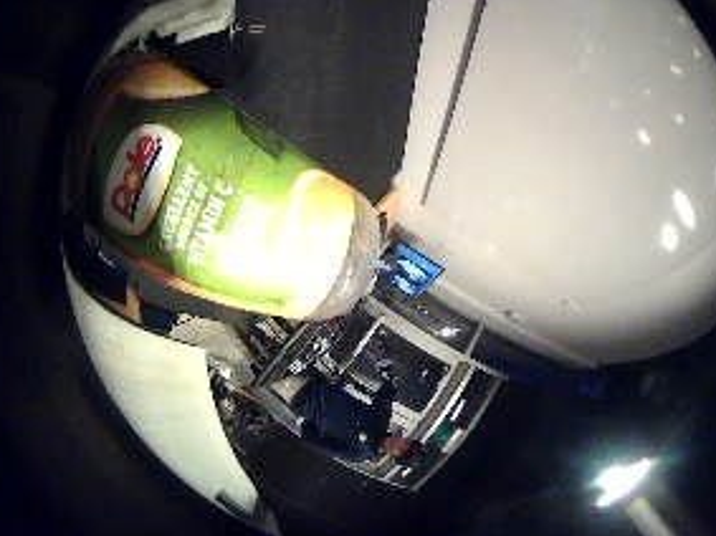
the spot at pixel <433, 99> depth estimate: 0.452 m
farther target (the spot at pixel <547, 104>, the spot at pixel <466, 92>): the spot at pixel <466, 92>
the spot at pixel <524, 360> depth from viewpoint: 2.219 m
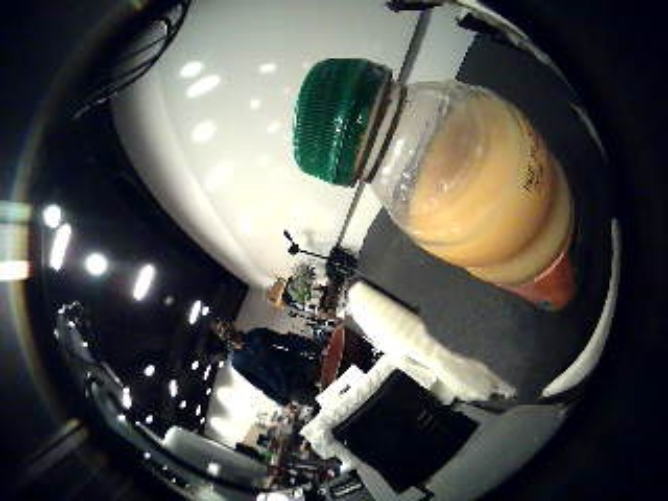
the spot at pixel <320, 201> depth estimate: 0.952 m
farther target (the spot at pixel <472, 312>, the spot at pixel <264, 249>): the spot at pixel <264, 249>
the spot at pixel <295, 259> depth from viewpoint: 1.888 m
